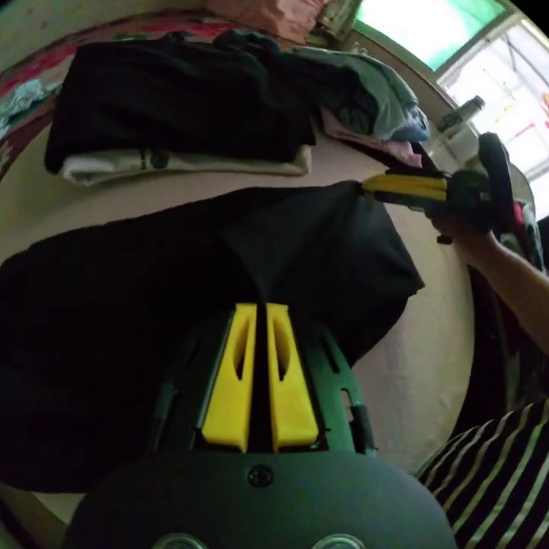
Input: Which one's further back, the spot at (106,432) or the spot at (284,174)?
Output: spot at (284,174)
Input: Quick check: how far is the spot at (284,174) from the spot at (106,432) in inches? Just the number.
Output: 15.5
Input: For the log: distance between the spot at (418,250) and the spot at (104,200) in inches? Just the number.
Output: 21.2
